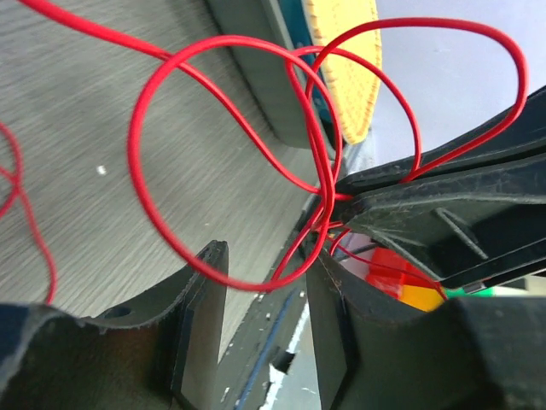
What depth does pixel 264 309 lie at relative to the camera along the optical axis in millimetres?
350

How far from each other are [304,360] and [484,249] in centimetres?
36.5

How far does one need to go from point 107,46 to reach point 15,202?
9.5cm

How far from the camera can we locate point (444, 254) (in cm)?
15.8

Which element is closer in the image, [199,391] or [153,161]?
[199,391]

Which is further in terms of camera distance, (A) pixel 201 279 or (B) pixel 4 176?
(B) pixel 4 176

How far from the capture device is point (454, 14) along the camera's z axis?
0.521 m

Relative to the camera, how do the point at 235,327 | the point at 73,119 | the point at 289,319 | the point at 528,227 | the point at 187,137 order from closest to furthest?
the point at 528,227
the point at 73,119
the point at 187,137
the point at 235,327
the point at 289,319

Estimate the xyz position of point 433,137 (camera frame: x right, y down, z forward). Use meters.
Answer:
(0.322, -0.140, 0.670)

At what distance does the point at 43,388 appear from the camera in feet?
0.111

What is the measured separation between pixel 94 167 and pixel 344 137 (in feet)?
0.694

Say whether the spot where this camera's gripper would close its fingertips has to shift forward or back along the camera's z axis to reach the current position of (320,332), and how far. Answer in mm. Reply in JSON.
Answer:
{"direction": "back", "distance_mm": 46}

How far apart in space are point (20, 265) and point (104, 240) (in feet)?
0.138

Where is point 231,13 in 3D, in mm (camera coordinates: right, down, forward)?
(-30, -137, 236)

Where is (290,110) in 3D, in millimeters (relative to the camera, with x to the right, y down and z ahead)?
(15, -84, 294)

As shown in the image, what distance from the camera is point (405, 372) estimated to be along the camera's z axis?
0.160ft

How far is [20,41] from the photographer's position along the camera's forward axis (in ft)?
0.476

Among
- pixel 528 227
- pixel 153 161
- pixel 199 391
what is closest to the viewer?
pixel 199 391

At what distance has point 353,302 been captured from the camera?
0.259 ft

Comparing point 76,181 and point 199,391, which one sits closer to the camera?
point 199,391

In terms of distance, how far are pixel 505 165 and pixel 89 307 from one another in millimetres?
206

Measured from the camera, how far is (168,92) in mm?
221

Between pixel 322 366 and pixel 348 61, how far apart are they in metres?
0.333

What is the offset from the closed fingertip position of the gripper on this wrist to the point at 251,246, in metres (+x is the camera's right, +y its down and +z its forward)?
(-0.018, 0.020, 0.173)

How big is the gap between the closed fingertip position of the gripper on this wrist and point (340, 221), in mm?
43

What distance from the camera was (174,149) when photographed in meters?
0.229

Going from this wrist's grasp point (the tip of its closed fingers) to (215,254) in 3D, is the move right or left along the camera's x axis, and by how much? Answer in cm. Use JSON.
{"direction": "left", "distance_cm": 1.8}
